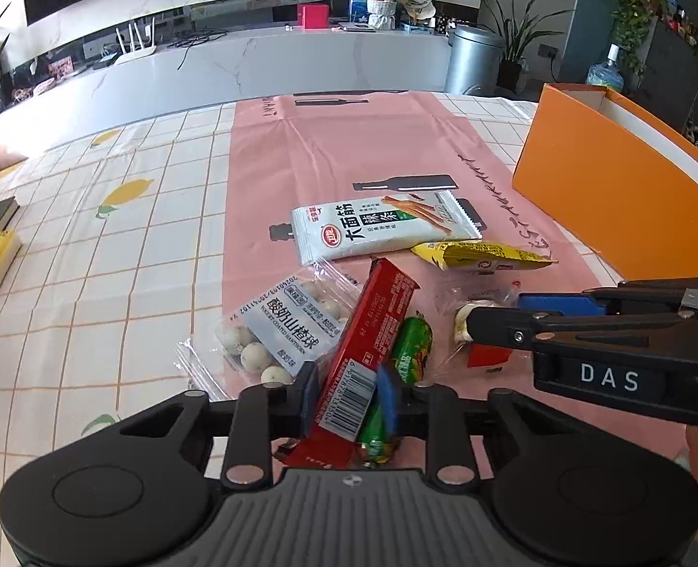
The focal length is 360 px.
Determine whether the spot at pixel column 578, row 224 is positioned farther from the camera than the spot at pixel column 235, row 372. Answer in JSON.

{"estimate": true}

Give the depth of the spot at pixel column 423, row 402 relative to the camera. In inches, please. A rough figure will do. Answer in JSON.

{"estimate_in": 4}

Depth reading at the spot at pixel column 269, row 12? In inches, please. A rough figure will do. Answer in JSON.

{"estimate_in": 55}

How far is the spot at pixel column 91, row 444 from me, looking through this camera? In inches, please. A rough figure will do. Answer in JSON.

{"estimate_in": 2}

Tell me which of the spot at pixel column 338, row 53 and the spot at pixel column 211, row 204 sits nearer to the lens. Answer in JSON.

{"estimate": "spot at pixel column 211, row 204"}

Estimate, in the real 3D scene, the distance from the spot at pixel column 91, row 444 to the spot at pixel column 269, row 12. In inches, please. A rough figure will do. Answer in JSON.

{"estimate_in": 78}

